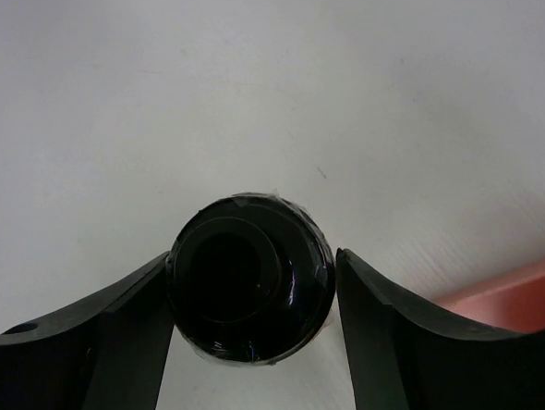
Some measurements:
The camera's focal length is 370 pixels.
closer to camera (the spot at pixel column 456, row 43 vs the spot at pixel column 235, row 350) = the spot at pixel column 235, row 350
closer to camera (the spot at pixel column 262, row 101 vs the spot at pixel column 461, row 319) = the spot at pixel column 461, row 319
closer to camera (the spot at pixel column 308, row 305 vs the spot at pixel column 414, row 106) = the spot at pixel column 308, row 305
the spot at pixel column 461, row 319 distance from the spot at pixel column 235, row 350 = 6.2 centimetres
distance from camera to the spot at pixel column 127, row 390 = 9.1 centimetres
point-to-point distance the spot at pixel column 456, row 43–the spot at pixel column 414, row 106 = 5.7 centimetres
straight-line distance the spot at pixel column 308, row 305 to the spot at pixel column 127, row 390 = 5.4 centimetres
